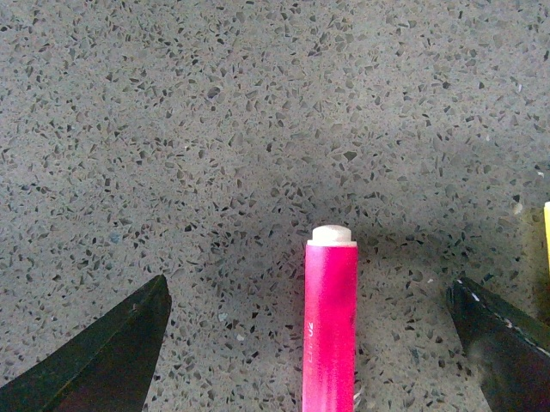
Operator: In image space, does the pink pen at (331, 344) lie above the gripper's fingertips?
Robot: No.
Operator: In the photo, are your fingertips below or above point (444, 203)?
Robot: In the photo, the fingertips are below point (444, 203).
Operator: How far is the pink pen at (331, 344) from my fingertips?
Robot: The gap is 18 millimeters.
